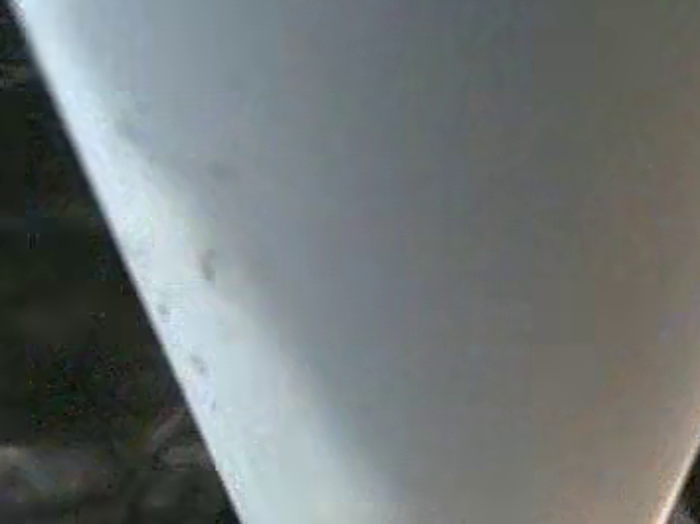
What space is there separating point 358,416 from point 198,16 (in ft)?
0.081

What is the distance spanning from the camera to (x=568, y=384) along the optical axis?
45 millimetres

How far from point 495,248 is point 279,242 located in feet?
0.044

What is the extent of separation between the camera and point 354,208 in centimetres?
4.3

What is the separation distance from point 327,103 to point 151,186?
0.62 inches

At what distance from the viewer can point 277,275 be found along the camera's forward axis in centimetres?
4.8

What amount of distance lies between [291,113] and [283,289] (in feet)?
0.036

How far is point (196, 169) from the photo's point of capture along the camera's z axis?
4.9cm

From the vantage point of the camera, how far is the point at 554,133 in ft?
0.122

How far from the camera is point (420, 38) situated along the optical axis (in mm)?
36

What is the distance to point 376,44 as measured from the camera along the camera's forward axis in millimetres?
37

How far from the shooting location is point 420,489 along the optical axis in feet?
0.169

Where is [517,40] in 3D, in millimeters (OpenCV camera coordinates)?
(7, -10, 36)

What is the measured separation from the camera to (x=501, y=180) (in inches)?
1.53

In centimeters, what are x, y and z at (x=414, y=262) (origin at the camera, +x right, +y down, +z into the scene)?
(0.3, 0.0, 4.2)

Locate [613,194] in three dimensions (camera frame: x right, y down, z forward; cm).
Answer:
(1.3, -0.3, 3.9)
